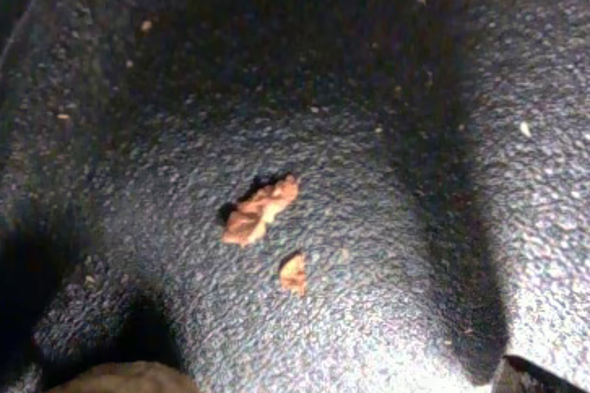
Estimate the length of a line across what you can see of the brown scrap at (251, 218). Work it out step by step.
True size: about 1.5 cm
Endpoints: (230, 243), (289, 175)
Size in the image = sqrt((289 - 230)^2 + (243 - 175)^2) = 90 px
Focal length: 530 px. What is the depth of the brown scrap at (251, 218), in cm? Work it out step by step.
Distance from the camera = focal length * true size / size in the image = 530 * 1.5 / 90 = 8.8 cm
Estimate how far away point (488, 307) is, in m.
0.10
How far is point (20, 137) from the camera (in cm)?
8.1
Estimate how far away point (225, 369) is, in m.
0.10
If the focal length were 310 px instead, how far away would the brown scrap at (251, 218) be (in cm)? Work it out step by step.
Distance from the camera = focal length * true size / size in the image = 310 * 1.5 / 90 = 5.2 cm
